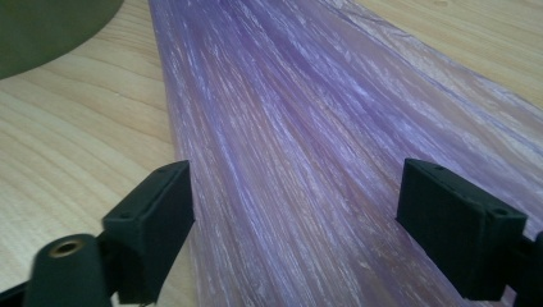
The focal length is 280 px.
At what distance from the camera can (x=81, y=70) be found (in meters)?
0.15

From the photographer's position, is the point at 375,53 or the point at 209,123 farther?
the point at 375,53

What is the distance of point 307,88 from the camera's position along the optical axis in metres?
0.15

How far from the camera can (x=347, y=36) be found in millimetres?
171

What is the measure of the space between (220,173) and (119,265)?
0.208ft

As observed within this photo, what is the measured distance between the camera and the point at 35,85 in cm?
14.3

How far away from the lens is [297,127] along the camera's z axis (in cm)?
13.5

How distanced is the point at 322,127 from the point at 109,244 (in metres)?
0.10

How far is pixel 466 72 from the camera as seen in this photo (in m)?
0.16

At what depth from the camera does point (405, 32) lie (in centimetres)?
17.5

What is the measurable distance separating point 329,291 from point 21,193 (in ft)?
0.42

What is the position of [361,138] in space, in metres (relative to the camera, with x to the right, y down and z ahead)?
(0.043, -0.007, 0.133)

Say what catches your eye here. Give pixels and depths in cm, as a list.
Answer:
- bin (44,26): 13.9 cm
- bag (287,114): 13.9 cm

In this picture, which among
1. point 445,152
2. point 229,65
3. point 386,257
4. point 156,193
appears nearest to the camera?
point 156,193

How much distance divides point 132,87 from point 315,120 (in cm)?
9.7

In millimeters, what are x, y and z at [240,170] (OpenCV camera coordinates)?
(-13, 8, 122)

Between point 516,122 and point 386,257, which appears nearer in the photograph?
point 386,257

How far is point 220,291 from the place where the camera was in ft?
0.32
